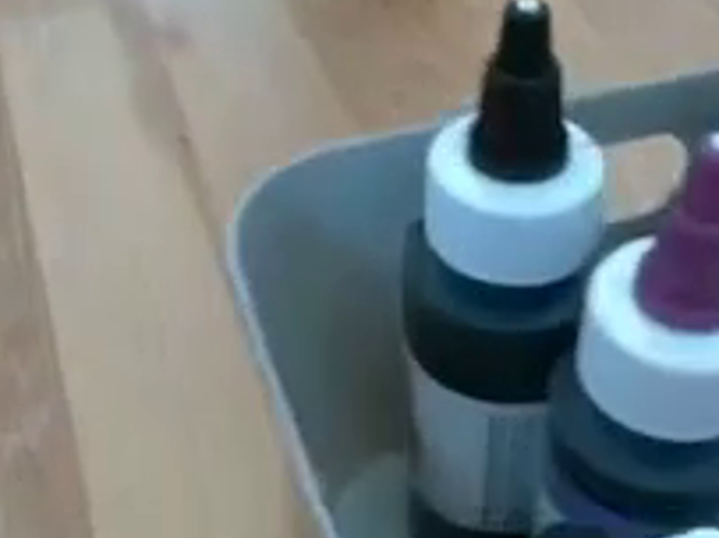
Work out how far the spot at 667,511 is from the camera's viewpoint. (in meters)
Somewhere near 0.159 meters.
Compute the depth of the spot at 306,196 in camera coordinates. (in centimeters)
It's roughly 20.6 centimeters from the lens.
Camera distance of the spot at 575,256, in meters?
About 0.178 meters from the camera.
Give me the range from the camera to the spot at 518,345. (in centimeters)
About 18.3 centimeters from the camera.
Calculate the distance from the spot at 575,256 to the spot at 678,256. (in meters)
Roughly 0.035 meters.
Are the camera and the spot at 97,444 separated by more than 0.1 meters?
Yep
